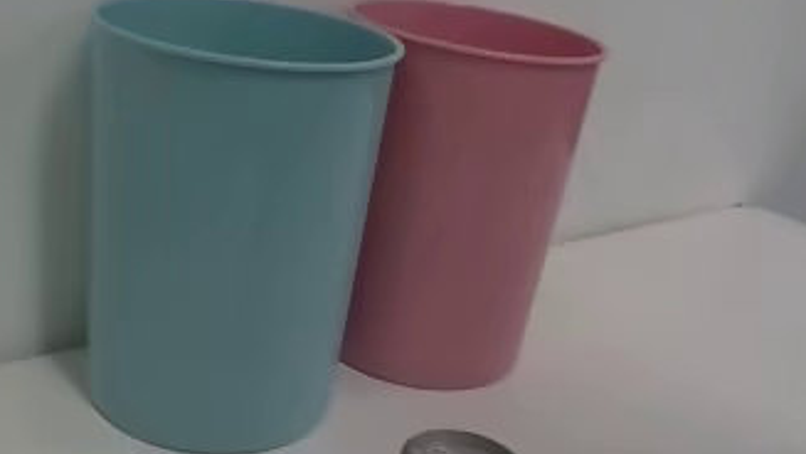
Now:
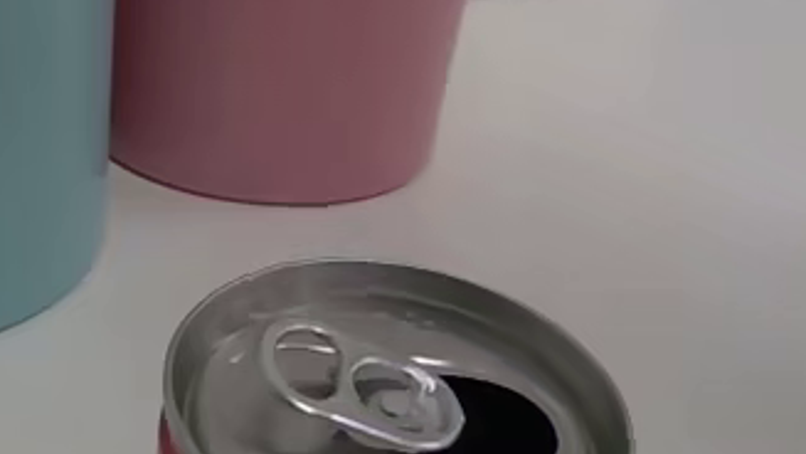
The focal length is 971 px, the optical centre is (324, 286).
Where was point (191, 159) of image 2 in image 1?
[379, 357]
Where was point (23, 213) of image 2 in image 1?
[305, 388]
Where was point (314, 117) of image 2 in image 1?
[449, 341]
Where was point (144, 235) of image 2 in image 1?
[352, 399]
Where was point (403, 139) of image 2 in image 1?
[500, 354]
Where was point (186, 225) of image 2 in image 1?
[374, 395]
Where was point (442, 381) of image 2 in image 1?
out of view
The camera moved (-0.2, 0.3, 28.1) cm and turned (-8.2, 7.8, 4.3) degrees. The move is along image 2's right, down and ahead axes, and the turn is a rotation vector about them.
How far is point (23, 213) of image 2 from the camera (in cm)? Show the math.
In image 1: (305, 388)
Lens distortion: small
Corrected for the turn = (305, 388) rotated by (8.2, -7.8, -4.3) degrees = (174, 255)
Shift in x = 174 - 23 = 151 px
Pixels from centre = 174 - 324 = -150 px
Depth = (focal length * move right - pixels from centre * move ahead) / shift = (971 * (-0.2) - (-150) * 28.1) / 151 = (-194.2 - (-4215)) / 151 = 4020.8 / 151 = 26.6 cm
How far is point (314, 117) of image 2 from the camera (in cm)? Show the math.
In image 1: (449, 341)
Lens distortion: small
Corrected for the turn = (449, 341) rotated by (8.2, -7.8, -4.3) degrees = (315, 197)
Shift in y = 197 - 117 = 80 px
Pixels from centre = 197 - 286 = -89 px
Depth = (focal length * move down - pixels from centre * move ahead) / shift = (971 * 0.3 - (-89) * 28.1) / 80 = (291.3 - (-2500.9)) / 80 = 2792.2 / 80 = 34.9 cm
